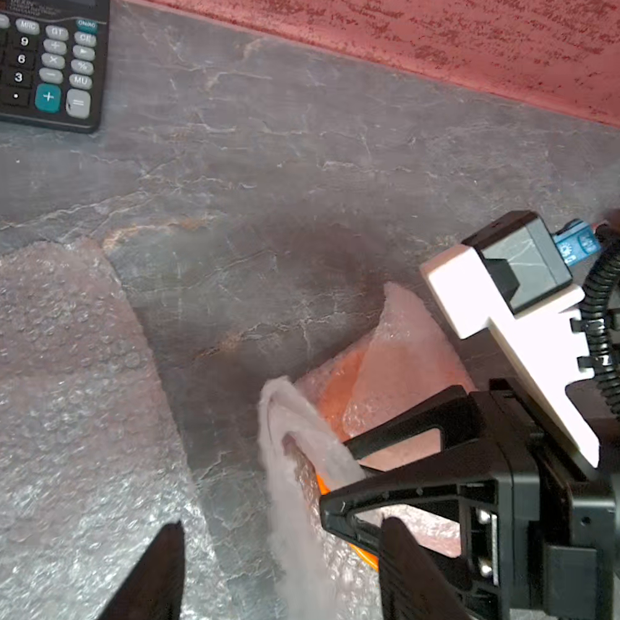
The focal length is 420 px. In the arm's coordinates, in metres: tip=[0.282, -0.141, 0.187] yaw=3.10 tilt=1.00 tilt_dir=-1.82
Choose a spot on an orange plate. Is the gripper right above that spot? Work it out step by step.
Orange plate: at (335, 385)
Where the gripper would land: (190, 541)
Offset right in the image ≈ 0.087 m
Offset up in the image ≈ 0.090 m
Image right, in the arm's axes = (cos(yaw), sin(yaw)) = (cos(3.10), sin(3.10)) = (-0.999, 0.042)
Image up, in the arm's axes = (-sin(yaw), cos(yaw)) = (-0.042, -0.999)
Move = offset right × image right + offset up × image up = 0.087 × (-0.999, 0.042) + 0.090 × (-0.042, -0.999) = (-0.091, -0.086) m
New position = tip + move = (0.282, -0.141) + (-0.091, -0.086) = (0.191, -0.227) m
Length of the move = √((-0.091)² + (-0.086)²) = 0.125 m
Lined up (within 0.02 m)? 0.125 ≥ 0.02, so no
